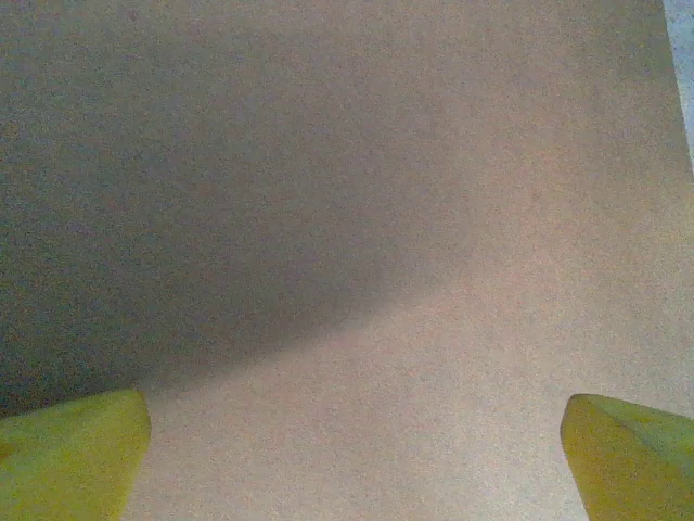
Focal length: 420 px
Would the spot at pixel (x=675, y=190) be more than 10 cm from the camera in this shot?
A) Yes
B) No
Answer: A
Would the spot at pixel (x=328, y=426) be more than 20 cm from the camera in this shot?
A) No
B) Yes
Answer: A
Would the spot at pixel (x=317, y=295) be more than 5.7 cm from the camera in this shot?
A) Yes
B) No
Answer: A
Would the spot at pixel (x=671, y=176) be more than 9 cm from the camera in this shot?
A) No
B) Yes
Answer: B
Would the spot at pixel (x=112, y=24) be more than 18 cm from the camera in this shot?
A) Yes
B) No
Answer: B
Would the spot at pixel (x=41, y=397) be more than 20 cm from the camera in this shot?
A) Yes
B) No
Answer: B
